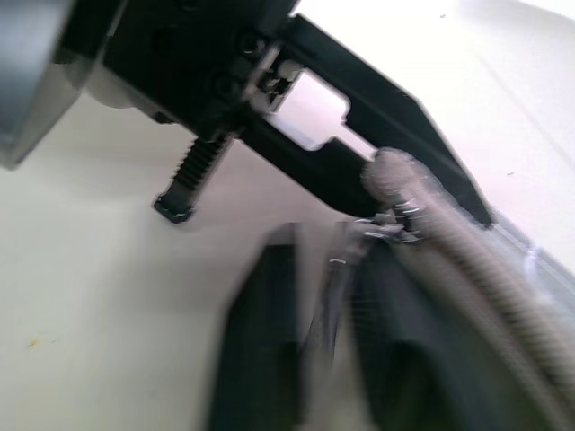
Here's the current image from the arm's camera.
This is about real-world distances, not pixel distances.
Compute the norm of the vector from the point at (x=329, y=145) to the point at (x=50, y=113). 0.065 m
Tell me the distance between the camera and the point at (x=50, y=113). 0.065 m
How far away from the viewer does the point at (x=130, y=41) sit? 0.074 m
Give me the range from the camera to the point at (x=172, y=19). 0.073 m
i need the depth for the point at (x=450, y=291) 0.072 m
Estimate depth: the point at (x=329, y=145). 0.099 m
How far are the point at (x=450, y=291) and the point at (x=130, y=41) from each other? 0.085 m
